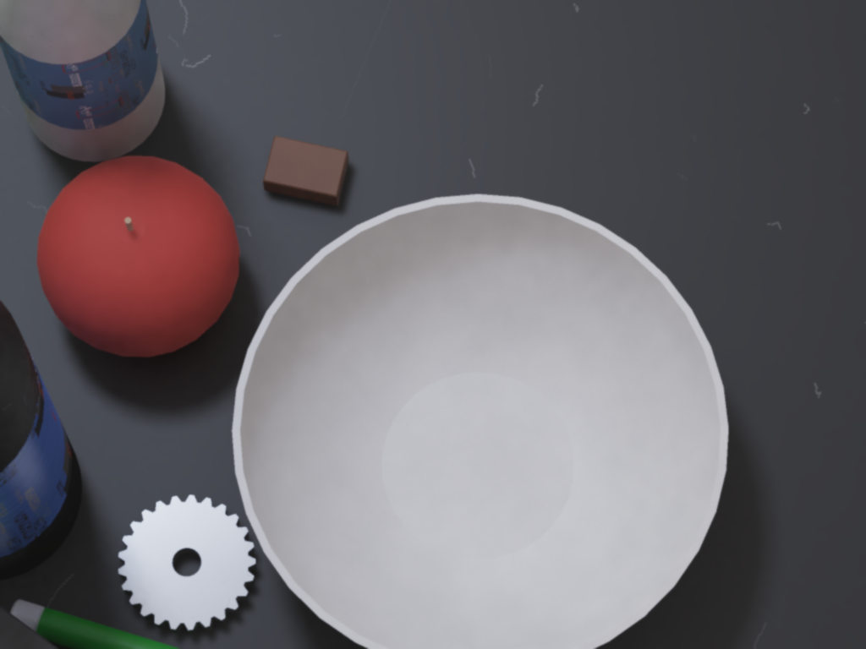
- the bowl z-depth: 4.2 feet.
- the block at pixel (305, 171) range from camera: 4.3 feet.
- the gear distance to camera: 4.1 feet.
